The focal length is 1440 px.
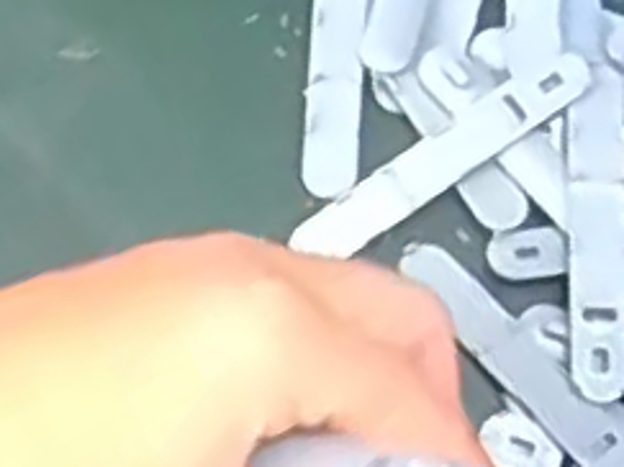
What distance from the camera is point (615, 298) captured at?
381 millimetres

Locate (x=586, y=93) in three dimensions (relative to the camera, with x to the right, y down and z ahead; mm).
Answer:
(75, -38, 399)

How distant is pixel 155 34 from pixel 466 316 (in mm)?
124

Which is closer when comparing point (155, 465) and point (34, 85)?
point (155, 465)

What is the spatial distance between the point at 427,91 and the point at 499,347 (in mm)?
76

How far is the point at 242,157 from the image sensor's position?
0.404 m

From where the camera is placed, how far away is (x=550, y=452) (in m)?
0.367

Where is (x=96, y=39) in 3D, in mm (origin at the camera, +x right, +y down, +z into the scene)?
(-63, -56, 420)

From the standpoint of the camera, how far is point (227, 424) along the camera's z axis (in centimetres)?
27.6

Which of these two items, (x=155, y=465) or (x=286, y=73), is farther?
(x=286, y=73)

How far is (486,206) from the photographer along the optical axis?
39.5 centimetres

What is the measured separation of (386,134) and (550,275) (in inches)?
2.36

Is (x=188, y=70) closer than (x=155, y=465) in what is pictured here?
No

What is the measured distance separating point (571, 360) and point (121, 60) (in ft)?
0.505

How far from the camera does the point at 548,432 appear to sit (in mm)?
370

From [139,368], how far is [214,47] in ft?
0.538

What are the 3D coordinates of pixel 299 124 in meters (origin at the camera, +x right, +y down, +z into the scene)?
(-0.004, -0.031, 0.407)

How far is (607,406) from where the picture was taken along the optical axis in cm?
37.1

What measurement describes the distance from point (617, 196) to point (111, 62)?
14.8 centimetres

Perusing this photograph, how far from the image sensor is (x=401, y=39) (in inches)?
16.28

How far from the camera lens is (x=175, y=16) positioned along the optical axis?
424mm
